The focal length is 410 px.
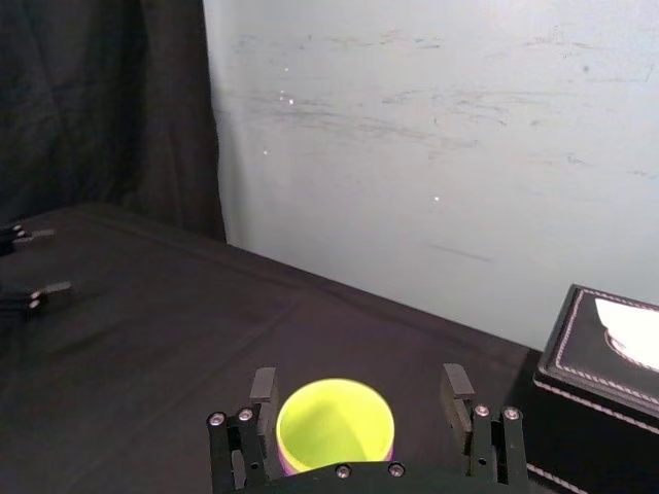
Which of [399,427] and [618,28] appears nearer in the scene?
[399,427]

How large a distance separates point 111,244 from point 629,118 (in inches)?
29.41

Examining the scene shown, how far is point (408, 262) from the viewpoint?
76.9 centimetres

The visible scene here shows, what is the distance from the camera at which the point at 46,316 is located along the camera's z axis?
467mm

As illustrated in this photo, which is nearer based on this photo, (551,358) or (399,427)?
(551,358)

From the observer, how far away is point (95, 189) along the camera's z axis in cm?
80.4

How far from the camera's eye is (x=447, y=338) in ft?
1.40

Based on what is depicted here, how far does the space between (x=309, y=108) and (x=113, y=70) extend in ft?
1.20

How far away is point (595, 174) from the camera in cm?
53.6

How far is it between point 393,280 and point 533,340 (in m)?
0.27

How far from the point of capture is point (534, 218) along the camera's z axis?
0.60 meters

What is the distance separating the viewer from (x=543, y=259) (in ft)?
2.03

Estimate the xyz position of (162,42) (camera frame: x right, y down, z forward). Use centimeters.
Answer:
(-32.4, -39.9, 76.0)

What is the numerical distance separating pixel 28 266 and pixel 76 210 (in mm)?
231

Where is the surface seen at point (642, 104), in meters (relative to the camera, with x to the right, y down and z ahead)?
(0.370, -0.179, 0.482)

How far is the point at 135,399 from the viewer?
0.35 metres

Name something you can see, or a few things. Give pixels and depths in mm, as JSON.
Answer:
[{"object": "yellow-green cup", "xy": [335, 421], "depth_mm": 245}, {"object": "black tissue box", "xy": [607, 361], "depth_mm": 254}]
